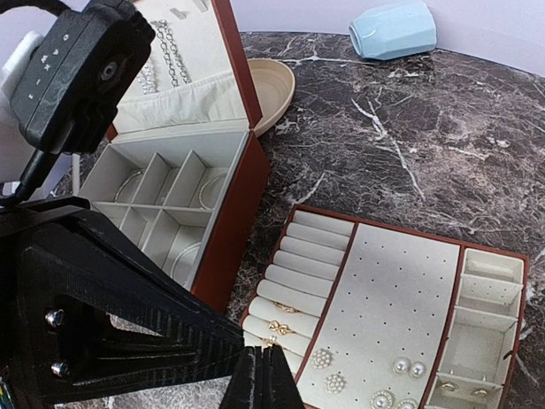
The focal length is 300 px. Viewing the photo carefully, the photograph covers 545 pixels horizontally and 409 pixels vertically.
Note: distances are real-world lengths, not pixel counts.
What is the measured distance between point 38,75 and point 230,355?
0.356 feet

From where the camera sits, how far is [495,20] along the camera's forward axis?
0.298 m

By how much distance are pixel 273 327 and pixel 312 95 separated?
0.994 feet

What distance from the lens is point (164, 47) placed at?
0.276 metres

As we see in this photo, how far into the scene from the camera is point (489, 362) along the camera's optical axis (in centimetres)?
16.5

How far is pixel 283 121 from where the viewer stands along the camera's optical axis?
14.91 inches

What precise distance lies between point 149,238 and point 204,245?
8.7cm

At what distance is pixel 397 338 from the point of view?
187mm

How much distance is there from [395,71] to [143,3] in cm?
32.9

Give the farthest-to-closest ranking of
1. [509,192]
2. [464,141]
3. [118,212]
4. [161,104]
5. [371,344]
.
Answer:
[118,212]
[161,104]
[464,141]
[509,192]
[371,344]

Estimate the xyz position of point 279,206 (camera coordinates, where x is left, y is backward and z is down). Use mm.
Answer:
(-7, -308, 2)

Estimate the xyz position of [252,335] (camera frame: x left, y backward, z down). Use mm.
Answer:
(15, -221, 102)

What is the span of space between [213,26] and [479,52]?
400mm

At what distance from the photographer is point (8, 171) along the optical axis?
0.082 metres

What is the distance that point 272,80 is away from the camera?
0.414m

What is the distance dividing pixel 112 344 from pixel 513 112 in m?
0.432

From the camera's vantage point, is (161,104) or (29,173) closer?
(29,173)

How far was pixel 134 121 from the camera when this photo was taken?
0.354m

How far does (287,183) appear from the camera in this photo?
321 millimetres

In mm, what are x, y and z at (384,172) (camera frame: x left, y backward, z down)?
(-113, -292, -32)

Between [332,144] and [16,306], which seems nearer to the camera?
[16,306]

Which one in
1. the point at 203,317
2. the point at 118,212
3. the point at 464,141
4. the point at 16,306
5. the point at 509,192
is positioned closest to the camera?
the point at 16,306

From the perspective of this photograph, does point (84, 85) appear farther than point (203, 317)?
No
